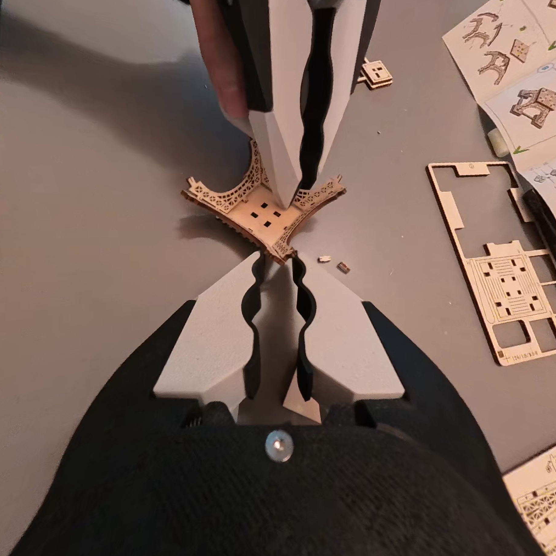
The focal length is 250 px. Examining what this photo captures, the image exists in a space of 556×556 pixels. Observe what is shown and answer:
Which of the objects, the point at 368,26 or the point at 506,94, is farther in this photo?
the point at 506,94

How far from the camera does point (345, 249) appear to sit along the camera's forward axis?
17.8 cm

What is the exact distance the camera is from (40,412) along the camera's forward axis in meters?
0.125

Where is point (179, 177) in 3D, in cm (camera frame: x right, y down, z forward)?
(-6.8, -7.0, 17.0)

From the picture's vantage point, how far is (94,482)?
48 millimetres

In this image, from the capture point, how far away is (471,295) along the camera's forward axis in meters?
0.184

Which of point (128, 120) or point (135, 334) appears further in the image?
point (128, 120)

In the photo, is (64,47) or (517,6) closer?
(64,47)

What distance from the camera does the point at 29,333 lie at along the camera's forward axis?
13.3 cm

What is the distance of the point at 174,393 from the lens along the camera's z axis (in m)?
0.064

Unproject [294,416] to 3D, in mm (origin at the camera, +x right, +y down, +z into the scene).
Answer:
(10, 80, 143)

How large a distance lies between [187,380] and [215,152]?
16.7cm

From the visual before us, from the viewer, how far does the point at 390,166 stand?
204mm

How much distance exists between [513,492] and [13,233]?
1.103ft

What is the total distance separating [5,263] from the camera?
0.139 m

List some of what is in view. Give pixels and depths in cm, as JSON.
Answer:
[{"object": "flat wooden part sheet", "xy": [505, 267], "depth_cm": 19.3}, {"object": "white paper instruction leaflet", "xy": [525, 61], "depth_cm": 22.3}]

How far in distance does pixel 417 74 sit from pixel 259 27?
0.782 ft

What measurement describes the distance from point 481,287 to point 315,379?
184 millimetres
